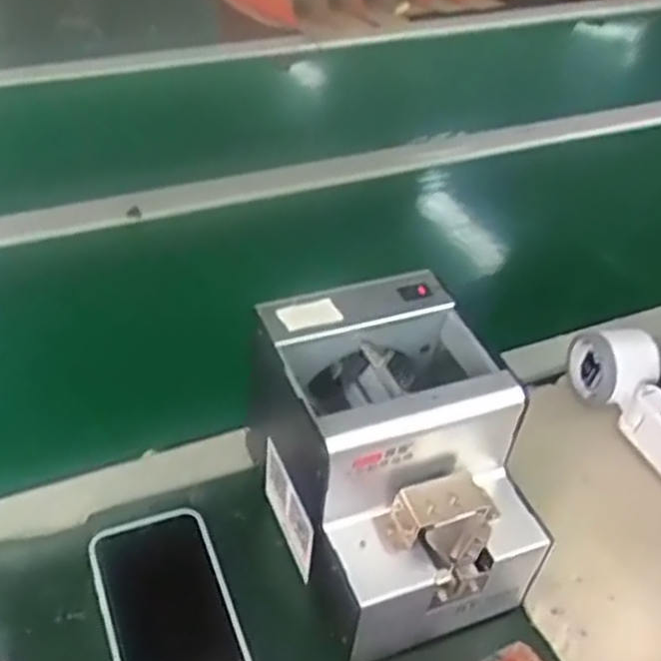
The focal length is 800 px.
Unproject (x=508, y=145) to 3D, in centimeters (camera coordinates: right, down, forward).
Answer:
(21.2, -22.0, 96.9)

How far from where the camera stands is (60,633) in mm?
471

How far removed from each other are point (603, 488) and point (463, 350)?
0.189m

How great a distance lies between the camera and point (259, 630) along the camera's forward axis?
47.1 centimetres

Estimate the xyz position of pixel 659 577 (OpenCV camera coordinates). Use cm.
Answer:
(21.9, 16.5, 52.9)

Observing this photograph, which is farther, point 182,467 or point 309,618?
point 182,467

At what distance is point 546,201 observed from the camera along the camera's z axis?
46.56 inches

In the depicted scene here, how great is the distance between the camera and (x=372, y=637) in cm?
45.4

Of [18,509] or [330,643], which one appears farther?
[18,509]

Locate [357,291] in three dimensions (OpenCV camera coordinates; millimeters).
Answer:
(17, -24, 491)

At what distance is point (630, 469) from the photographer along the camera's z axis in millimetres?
599

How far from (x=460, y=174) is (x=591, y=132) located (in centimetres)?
16.7

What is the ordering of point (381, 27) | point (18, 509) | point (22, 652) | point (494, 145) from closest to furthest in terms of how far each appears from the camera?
1. point (22, 652)
2. point (18, 509)
3. point (494, 145)
4. point (381, 27)

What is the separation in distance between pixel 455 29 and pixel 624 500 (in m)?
0.928

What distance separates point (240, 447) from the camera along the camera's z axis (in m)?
0.573

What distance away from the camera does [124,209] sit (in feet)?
2.669

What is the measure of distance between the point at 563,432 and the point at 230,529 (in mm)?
269

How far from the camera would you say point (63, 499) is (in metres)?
0.536

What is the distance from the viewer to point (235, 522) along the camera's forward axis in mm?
532

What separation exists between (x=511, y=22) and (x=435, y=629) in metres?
1.130

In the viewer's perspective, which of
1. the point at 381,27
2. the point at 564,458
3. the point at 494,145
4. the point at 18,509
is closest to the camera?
the point at 18,509

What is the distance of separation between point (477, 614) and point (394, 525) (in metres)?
0.090

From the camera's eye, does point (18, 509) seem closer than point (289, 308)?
No
